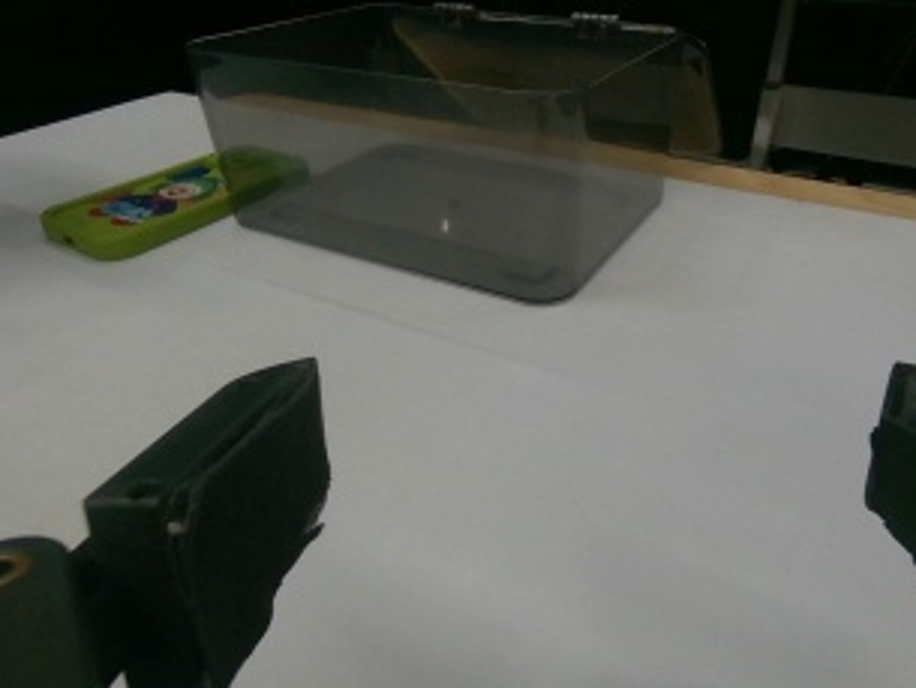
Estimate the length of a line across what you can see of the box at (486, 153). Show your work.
Physical span ≈ 23.3 cm
Endpoints: (215, 136), (646, 164)
Span in the image = √((646 − 215)² + (164 − 136)²) = 432 px
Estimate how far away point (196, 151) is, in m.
0.500
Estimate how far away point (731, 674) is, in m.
0.167
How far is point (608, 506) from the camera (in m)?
0.212
